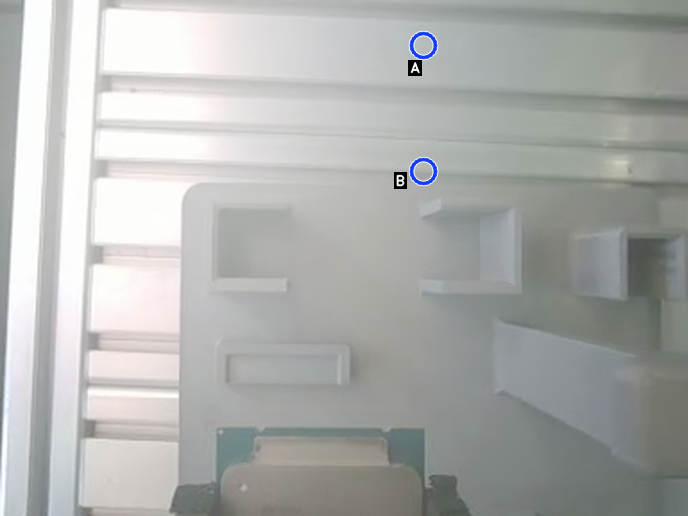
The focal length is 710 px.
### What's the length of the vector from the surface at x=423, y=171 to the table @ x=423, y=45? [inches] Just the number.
2.3

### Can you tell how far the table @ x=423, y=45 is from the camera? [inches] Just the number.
13.2

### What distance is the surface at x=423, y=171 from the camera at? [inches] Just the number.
13.1

